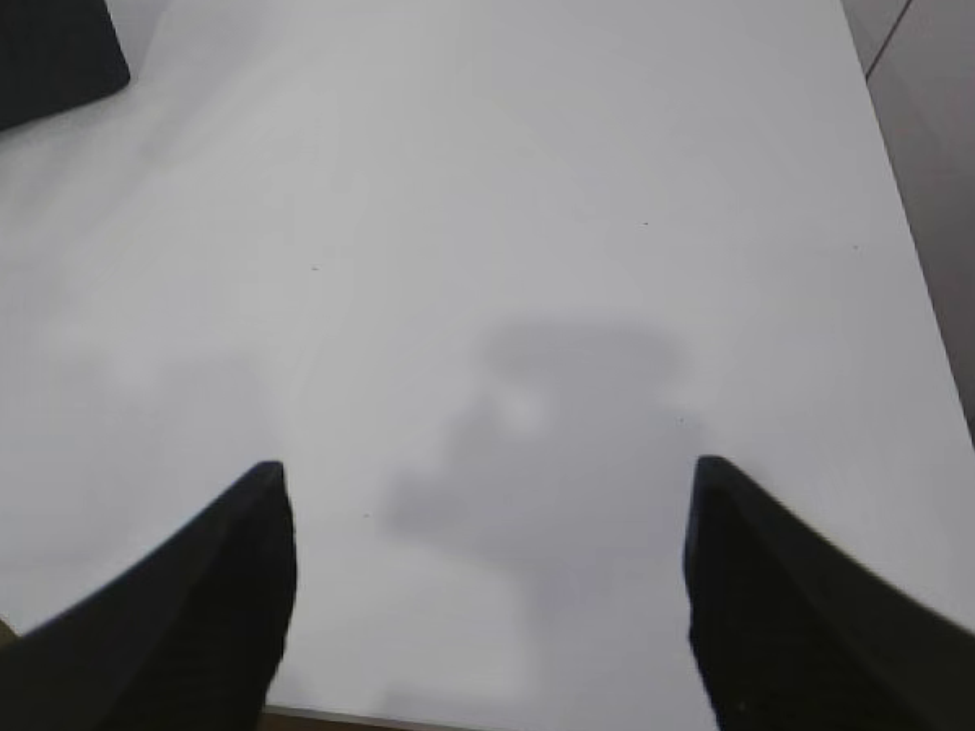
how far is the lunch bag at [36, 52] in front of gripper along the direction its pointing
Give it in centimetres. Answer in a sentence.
The fingertips would draw level with the lunch bag at [36, 52] after a forward move of 37.7 cm.
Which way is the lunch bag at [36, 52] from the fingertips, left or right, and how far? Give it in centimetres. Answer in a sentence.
The arm's lateral step to align the jaws with the lunch bag at [36, 52] is 24.1 cm to the left.
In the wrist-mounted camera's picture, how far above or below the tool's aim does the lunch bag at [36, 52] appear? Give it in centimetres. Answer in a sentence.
Relative to where the jaws point in the wrist view, the lunch bag at [36, 52] is 3.7 cm up.
